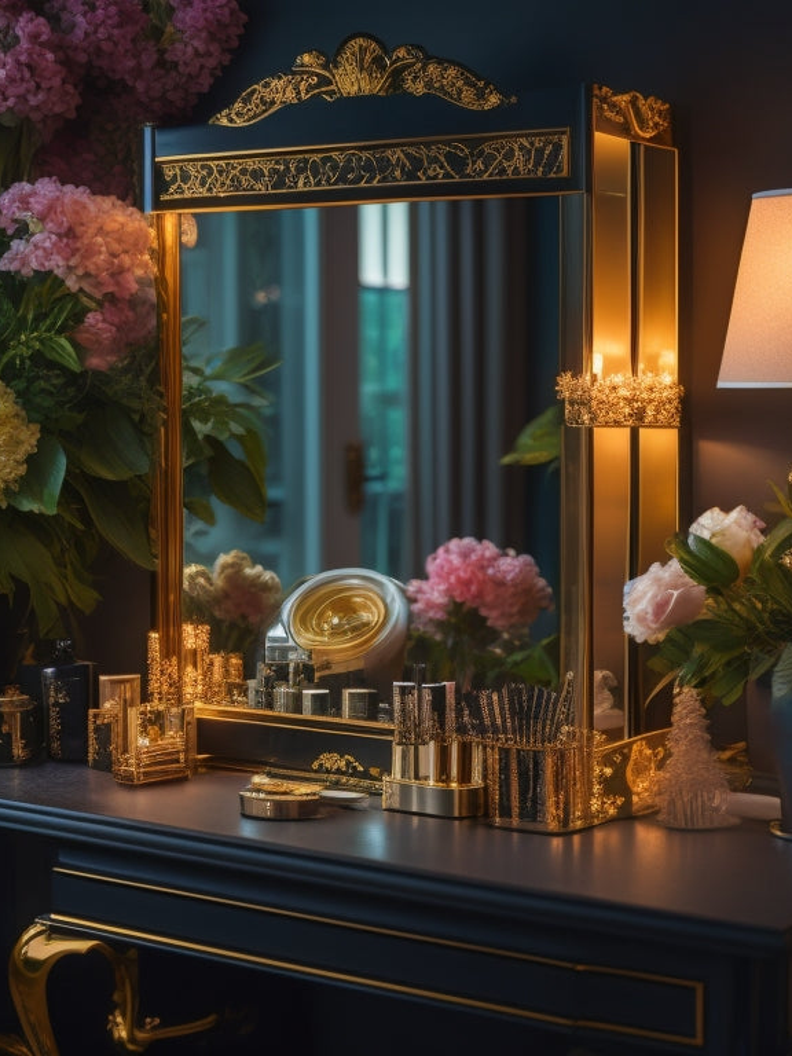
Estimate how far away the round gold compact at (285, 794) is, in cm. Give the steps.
Edge pixels: (238, 796), (321, 800)
Physical size: about 10.6 cm
Apparent size = sqrt((321 - 238)^2 + (800 - 796)^2) = 83 px
Focal length: about 1750 px
Depth = focal length * physical size / apparent size = 1750 * 10.6 / 83 = 223.5 cm
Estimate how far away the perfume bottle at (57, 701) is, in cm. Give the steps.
Edge pixels: (58, 639), (53, 760)
Physical size: about 18.3 cm
Apparent size = sqrt((58 - 53)^2 + (760 - 639)^2) = 121 px
Depth = focal length * physical size / apparent size = 1750 * 18.3 / 121 = 264.7 cm
